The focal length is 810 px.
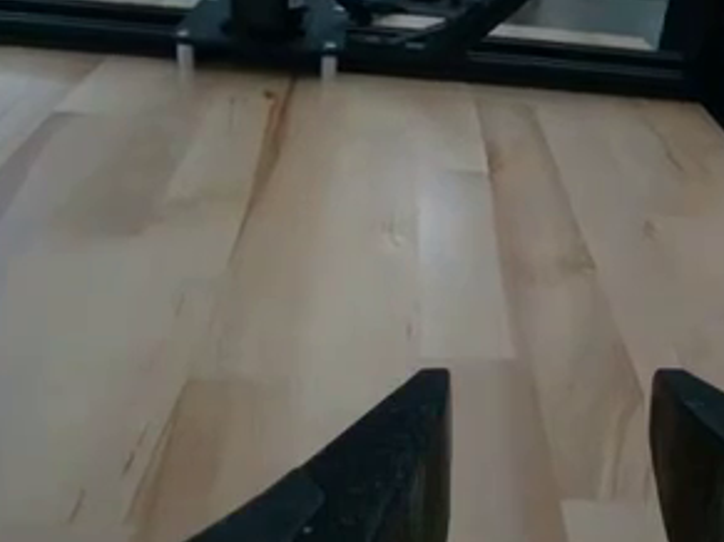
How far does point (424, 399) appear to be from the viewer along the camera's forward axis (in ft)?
0.310

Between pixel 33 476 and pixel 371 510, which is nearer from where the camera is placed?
pixel 371 510

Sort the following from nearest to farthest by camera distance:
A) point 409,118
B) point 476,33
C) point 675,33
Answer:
1. point 409,118
2. point 476,33
3. point 675,33

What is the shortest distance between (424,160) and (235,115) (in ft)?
0.440

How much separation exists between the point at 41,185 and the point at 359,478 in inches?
16.85

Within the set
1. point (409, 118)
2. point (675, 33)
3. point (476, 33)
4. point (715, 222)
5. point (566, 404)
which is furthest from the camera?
point (675, 33)

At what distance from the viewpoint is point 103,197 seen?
0.455m

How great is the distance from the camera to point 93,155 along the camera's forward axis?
498 mm

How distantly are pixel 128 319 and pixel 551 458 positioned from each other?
189 millimetres

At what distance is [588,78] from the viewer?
64.5 centimetres

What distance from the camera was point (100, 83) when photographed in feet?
1.957

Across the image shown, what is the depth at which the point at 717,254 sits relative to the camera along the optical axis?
1.414 feet

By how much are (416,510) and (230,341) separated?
280mm

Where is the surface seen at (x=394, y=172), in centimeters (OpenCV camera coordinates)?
(2.2, -6.1, 50.1)

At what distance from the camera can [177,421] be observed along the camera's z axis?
0.311 m

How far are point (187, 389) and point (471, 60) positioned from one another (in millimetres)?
412

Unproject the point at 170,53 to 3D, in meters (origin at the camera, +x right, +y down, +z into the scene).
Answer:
(-0.144, -0.168, 0.653)

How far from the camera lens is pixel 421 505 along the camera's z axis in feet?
0.268

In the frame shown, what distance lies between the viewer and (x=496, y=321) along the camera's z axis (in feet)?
1.214

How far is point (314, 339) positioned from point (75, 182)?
0.625 feet

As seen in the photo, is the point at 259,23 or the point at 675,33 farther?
the point at 675,33

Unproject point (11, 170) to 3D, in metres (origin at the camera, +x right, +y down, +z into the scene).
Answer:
(-0.190, -0.055, 0.477)
